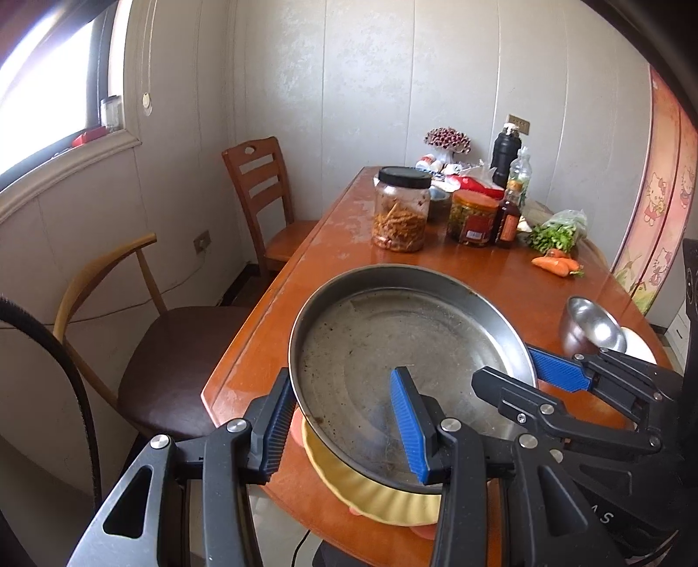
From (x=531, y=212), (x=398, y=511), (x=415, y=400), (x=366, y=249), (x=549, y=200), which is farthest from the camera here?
(x=549, y=200)

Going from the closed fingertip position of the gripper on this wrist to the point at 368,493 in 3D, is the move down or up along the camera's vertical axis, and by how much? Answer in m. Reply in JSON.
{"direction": "down", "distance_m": 0.094}

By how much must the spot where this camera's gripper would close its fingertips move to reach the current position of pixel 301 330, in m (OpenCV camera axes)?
(-0.022, -0.022, 0.004)

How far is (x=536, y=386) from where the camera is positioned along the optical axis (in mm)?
120

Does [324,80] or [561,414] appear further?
[324,80]

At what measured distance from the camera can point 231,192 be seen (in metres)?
1.258

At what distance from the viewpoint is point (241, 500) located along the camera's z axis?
0.050m

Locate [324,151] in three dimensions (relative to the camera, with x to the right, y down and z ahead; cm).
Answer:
(-10.5, -73.4, 112.6)

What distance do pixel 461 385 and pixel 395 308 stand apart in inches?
2.50

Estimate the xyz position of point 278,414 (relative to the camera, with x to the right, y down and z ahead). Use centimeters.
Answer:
(-2.4, 3.9, 8.8)

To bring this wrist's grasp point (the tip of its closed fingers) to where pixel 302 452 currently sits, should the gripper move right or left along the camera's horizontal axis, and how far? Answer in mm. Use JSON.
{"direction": "left", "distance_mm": 37}

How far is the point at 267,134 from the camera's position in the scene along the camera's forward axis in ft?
3.602

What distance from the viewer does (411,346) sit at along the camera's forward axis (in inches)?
6.12

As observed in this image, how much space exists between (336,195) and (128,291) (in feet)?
3.381

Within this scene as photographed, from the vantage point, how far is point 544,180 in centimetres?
97.4

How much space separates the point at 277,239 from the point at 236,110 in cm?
74.3

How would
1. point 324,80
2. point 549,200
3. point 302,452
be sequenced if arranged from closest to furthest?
point 302,452 < point 324,80 < point 549,200

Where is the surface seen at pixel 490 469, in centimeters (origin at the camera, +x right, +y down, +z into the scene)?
(4.5, 5.1, 6.3)

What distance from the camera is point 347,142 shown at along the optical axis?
1.086 meters

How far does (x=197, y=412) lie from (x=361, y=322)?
56.5 cm

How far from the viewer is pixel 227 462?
2.38 inches

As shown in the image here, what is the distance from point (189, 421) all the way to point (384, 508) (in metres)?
0.558

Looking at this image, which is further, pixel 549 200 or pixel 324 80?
pixel 549 200

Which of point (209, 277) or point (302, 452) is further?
point (209, 277)

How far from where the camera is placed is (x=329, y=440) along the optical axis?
0.096 metres

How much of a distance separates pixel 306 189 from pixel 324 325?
4.226 feet

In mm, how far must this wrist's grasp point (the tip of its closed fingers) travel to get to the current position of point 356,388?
10
